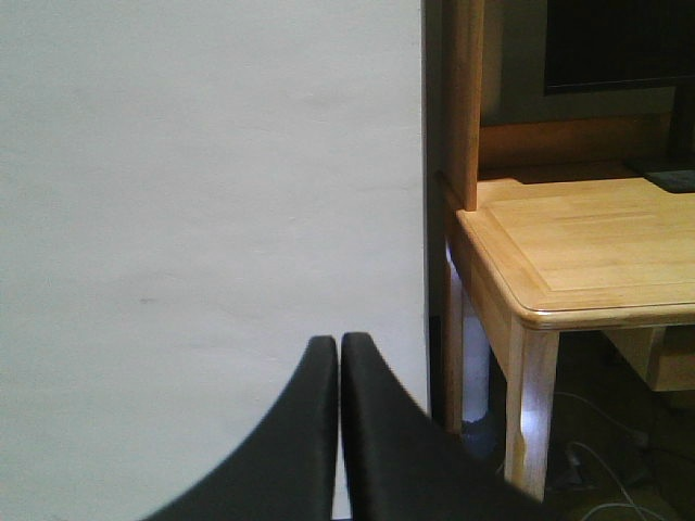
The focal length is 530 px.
I need to know if the surface at <253, 410> is closer than 40 centimeters to the camera. Yes or no?
=> no
If I'm looking through this camera, how far away is the surface at <277, 284> (centimetres)? Tell me briefly.
=> Maybe 86.2 centimeters.
The surface at <182, 192> or the surface at <403, 460>, farther from camera? Tell me briefly.
=> The surface at <182, 192>.
Estimate the real-world distance between the surface at <253, 410> and the surface at <277, 284>. (Unit: centimetres) Answer in a sentence.
=> It comes to 26.0 centimeters.
